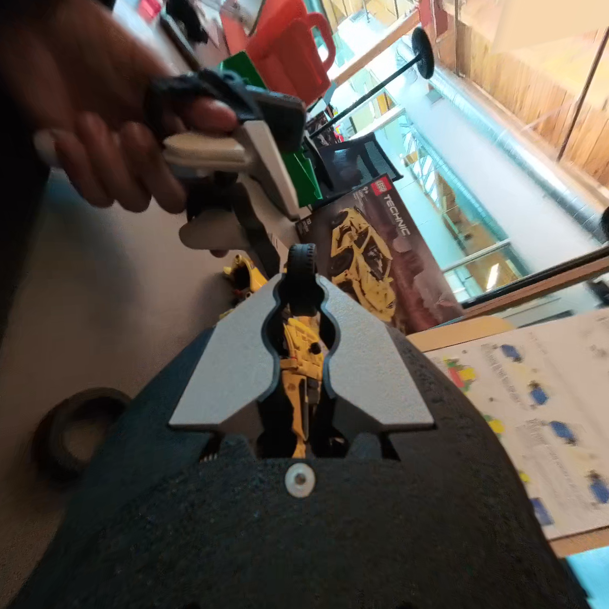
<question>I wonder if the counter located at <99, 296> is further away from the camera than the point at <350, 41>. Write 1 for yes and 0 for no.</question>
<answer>0</answer>
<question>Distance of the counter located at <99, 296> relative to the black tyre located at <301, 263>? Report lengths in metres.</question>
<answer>0.148</answer>
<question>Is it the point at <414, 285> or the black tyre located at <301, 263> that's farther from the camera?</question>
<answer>point at <414, 285></answer>
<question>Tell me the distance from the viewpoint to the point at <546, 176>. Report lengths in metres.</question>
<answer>2.761</answer>
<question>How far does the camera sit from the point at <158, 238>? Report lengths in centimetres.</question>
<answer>24.7</answer>
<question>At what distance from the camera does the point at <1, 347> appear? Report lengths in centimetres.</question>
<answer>12.5</answer>
